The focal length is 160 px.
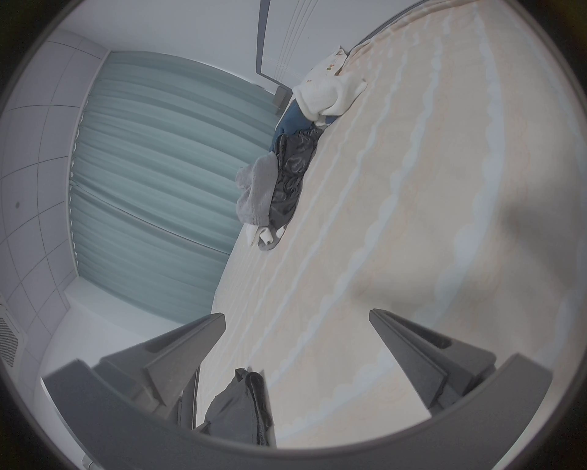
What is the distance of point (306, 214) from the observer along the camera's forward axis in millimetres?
277

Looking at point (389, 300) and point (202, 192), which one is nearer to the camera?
point (389, 300)

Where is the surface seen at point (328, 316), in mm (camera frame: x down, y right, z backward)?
(79, 35, -144)

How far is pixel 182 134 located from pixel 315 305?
5.708 feet

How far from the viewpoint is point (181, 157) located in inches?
47.75

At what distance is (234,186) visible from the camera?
4.809 ft

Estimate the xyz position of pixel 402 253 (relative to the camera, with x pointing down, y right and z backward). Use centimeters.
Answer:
(1.3, 8.1, -10.3)

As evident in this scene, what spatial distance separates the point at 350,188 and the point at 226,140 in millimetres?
1513

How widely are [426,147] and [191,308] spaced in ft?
8.95

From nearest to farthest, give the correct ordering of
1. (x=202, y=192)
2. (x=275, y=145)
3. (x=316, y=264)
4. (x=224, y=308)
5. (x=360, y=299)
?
1. (x=360, y=299)
2. (x=316, y=264)
3. (x=275, y=145)
4. (x=224, y=308)
5. (x=202, y=192)

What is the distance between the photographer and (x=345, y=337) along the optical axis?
11.7 cm

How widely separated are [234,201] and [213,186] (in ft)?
0.83

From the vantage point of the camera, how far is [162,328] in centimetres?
179.3

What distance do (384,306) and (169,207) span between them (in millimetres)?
1882

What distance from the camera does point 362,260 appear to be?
136 millimetres

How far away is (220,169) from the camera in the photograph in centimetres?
136.3

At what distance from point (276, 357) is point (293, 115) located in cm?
47.8

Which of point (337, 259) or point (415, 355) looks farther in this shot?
point (337, 259)

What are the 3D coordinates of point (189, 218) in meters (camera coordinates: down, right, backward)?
(-0.181, -1.088, -1.479)

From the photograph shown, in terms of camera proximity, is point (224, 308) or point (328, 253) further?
point (224, 308)

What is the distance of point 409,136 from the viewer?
123 mm

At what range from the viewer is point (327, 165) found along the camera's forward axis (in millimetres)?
275

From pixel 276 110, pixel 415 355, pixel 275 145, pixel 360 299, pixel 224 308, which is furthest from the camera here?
pixel 276 110
